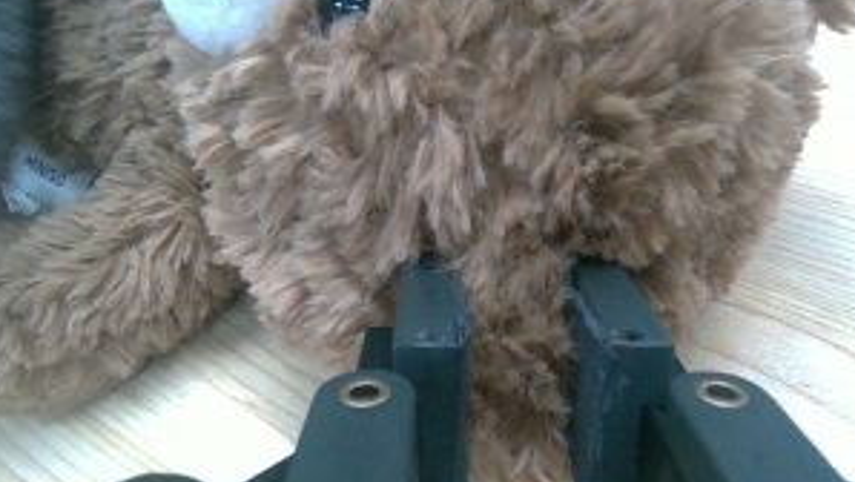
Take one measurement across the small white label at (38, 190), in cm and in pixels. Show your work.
True span ~ 1.6 cm
Edges: (26, 213), (56, 161)
Span in pixels = sqrt((56 - 26)**2 + (213 - 161)**2) = 60 px
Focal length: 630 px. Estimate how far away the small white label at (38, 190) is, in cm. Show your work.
Depth = focal length * true span / span in pixels = 630 * 1.6 / 60 = 16.8 cm
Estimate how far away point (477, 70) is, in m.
0.085
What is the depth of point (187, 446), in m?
0.158
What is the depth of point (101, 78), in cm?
16.8
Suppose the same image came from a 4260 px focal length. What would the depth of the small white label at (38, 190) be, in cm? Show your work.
Depth = focal length * true span / span in pixels = 4260 * 1.6 / 60 = 113.6 cm
